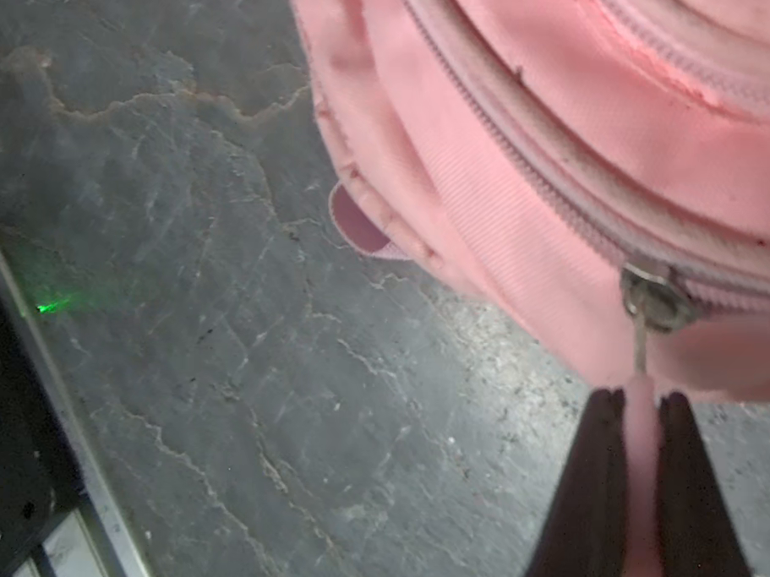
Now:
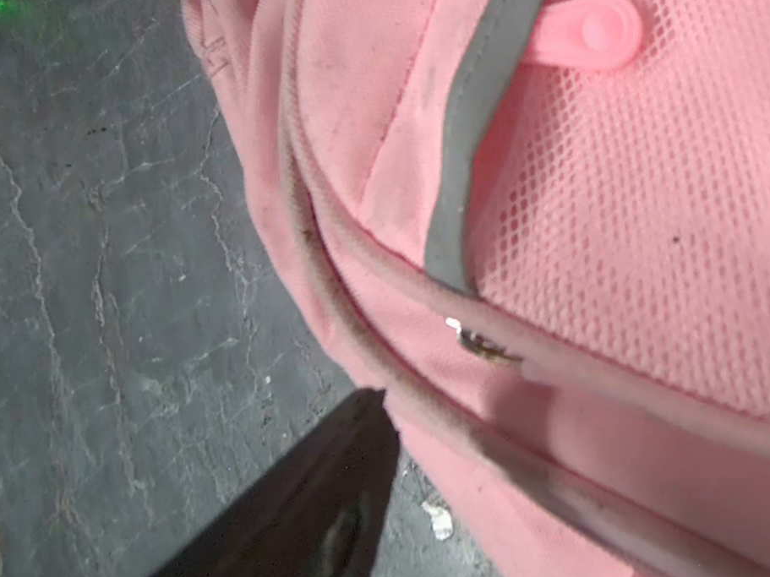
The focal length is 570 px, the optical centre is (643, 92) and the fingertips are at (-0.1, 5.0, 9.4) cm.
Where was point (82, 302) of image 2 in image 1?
[258, 483]
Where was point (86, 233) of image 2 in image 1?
[235, 424]
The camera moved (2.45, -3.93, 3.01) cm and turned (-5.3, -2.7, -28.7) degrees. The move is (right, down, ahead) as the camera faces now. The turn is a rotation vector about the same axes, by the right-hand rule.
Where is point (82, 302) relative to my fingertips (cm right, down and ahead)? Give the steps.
Match in image 1: (258, 483)
Lens distortion: small, but non-square pixels can throw off triangulation
Depth by eye ~ 22.4 cm
Right of the camera ~ -22.1 cm
Down from the camera ~ 7.7 cm
Offset = (right, down, depth) - fingertips = (-22.1, 7.7, 22.4) - (-0.1, 5.0, 9.4) = (-22.0, 2.7, 13.0) cm
If I closed now, would that point be between the fingertips? no
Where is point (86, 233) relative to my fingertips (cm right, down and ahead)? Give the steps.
Match in image 1: (235, 424)
Lens distortion: small, but non-square pixels can throw off triangulation
Depth by eye ~ 22.9 cm
Right of the camera ~ -22.4 cm
Down from the camera ~ 5.3 cm
Offset = (right, down, depth) - fingertips = (-22.4, 5.3, 22.9) - (-0.1, 5.0, 9.4) = (-22.3, 0.3, 13.5) cm
If I closed now, would that point be between the fingertips? no
